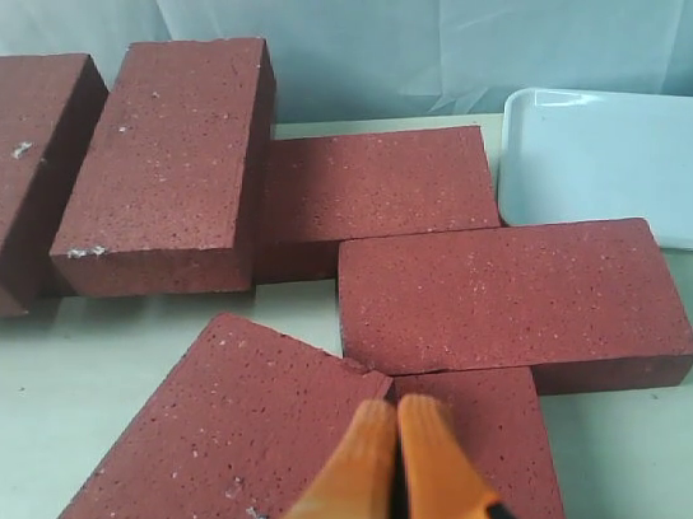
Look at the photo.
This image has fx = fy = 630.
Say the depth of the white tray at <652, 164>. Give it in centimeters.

Roughly 57.8 cm.

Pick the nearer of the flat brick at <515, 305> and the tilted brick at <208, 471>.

Going with the tilted brick.

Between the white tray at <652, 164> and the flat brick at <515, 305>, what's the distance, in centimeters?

My estimate is 24.2 cm.

